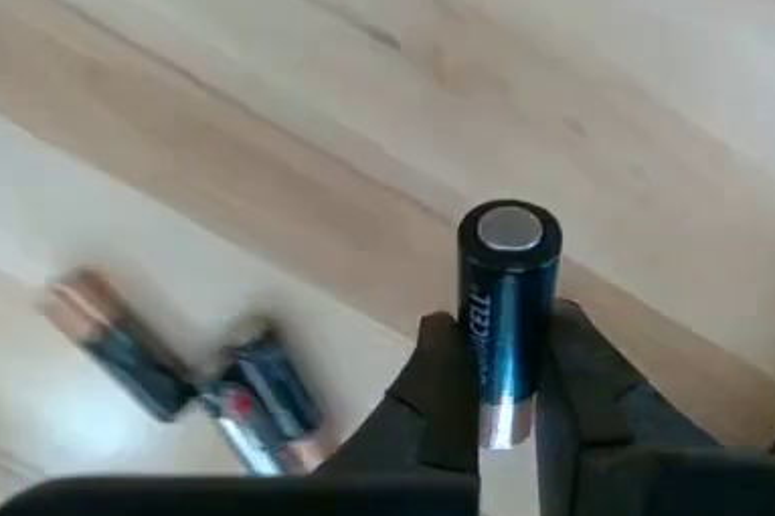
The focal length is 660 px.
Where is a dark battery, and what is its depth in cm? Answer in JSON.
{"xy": [510, 233], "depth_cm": 8.6}
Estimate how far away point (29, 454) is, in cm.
21.0
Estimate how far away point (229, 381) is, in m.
0.18
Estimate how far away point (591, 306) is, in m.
0.17
